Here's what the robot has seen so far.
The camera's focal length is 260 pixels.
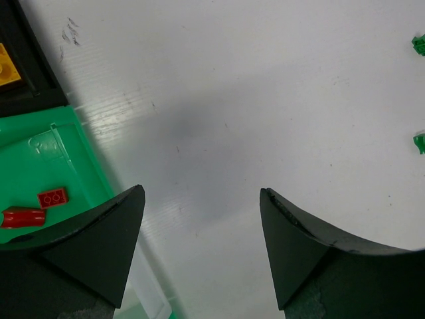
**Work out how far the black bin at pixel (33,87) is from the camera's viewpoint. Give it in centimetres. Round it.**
21

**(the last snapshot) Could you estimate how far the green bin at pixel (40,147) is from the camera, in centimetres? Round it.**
25

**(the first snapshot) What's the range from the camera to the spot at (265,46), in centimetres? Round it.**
31

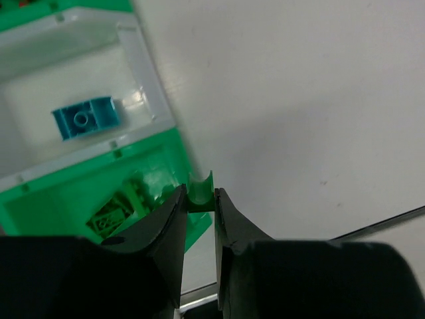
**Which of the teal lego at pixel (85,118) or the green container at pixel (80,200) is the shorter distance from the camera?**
teal lego

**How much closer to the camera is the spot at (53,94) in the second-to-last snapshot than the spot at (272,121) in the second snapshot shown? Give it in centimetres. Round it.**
10

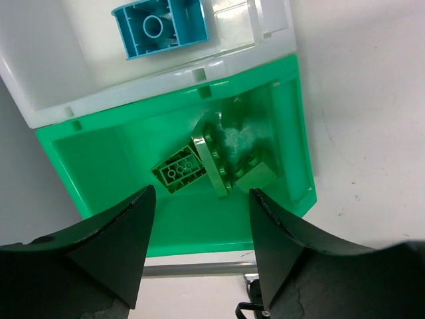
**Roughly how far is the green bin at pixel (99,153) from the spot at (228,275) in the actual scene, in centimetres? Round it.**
20

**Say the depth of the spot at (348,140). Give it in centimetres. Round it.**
22

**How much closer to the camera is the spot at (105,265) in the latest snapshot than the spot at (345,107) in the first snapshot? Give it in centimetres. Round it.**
27

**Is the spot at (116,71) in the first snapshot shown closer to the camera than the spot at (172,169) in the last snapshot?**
No

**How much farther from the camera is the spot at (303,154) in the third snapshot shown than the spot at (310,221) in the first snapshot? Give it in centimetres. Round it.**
10

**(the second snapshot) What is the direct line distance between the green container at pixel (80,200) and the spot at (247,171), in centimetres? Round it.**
21

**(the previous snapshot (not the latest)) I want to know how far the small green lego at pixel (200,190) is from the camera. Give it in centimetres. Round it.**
13

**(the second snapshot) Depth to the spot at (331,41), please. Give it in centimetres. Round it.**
31

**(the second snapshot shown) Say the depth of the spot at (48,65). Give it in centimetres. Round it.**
28

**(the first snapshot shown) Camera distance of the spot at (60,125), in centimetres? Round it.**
22

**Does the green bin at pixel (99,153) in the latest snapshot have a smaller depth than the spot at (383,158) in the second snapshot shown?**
Yes

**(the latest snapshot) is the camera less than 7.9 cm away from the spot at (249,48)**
No

